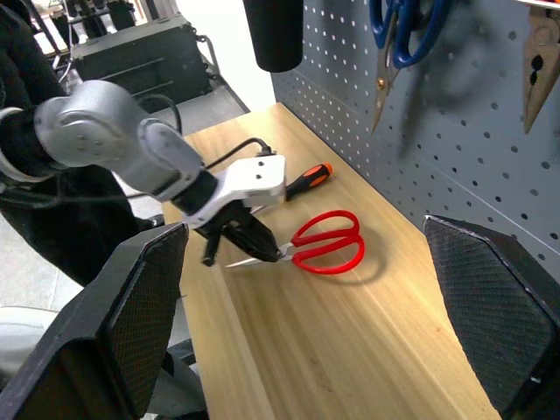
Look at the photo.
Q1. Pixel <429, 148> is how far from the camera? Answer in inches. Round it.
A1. 13

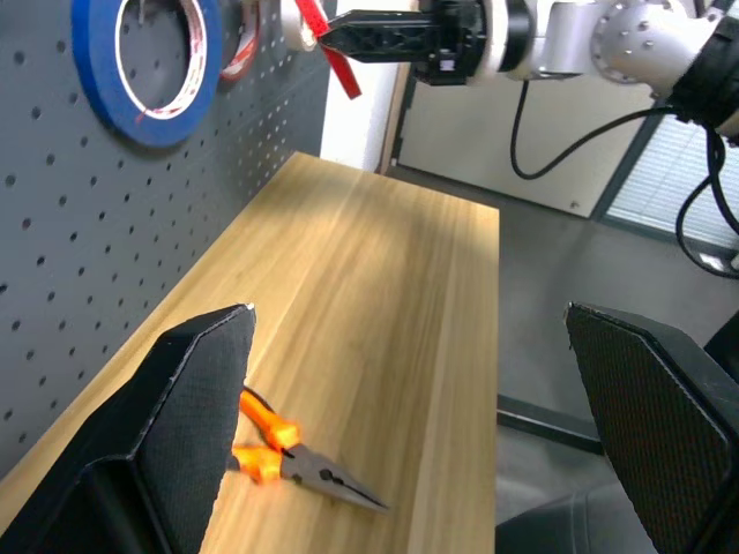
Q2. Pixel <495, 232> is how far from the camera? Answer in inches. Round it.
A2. 23

